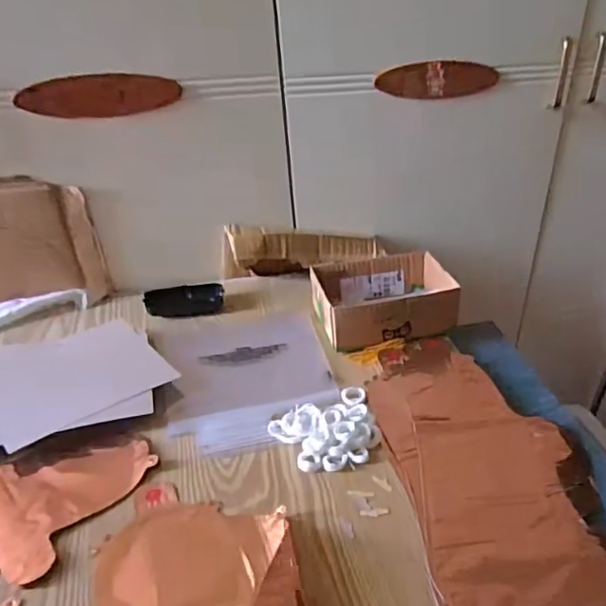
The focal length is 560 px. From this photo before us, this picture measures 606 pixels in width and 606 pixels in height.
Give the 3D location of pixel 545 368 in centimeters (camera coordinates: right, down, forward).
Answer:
(55.2, 14.7, 119.0)

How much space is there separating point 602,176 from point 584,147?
68 mm

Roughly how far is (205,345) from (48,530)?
0.311 metres

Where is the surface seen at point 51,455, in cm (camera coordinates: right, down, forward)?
(-27.0, 17.0, 63.6)

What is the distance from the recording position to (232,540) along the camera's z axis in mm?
516

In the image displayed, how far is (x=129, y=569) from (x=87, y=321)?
18.01 inches

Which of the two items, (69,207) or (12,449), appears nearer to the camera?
(12,449)

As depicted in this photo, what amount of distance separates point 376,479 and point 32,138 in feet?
2.062

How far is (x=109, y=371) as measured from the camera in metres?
0.724

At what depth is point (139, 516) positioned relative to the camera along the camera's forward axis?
0.549 m

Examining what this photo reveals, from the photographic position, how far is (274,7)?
0.804 meters

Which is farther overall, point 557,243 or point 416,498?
point 557,243

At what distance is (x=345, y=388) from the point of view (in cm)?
68.3

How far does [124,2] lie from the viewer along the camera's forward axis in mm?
794

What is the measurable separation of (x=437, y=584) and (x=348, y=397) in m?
0.261

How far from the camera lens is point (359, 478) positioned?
22.23 inches

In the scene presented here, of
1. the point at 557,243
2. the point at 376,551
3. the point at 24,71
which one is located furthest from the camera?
the point at 557,243

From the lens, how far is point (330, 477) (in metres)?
0.570

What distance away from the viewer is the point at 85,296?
2.954ft

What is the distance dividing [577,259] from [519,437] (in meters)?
0.645

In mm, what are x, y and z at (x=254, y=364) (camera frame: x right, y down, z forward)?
(-61, 85, 752)

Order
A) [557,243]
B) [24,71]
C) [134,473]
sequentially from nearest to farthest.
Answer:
[134,473] < [24,71] < [557,243]

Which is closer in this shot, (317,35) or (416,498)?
(416,498)
